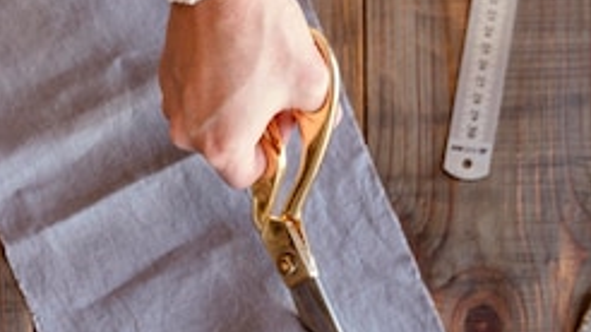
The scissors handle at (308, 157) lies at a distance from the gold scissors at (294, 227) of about 0.2 feet.
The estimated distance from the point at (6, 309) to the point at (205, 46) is 0.9 feet.
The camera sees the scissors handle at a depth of 3.7 feet.
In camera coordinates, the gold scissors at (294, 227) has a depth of 3.9 feet.
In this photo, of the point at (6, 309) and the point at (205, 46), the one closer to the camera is the point at (205, 46).
